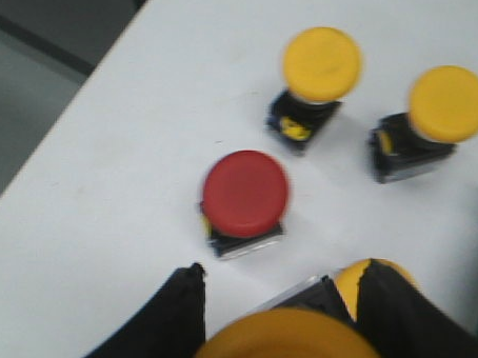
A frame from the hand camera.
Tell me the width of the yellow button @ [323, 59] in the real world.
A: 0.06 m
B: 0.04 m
B
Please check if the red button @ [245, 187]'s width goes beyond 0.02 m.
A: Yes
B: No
A
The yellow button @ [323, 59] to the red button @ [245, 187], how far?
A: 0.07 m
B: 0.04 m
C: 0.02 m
A
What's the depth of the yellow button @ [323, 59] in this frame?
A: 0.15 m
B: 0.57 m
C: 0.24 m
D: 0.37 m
C
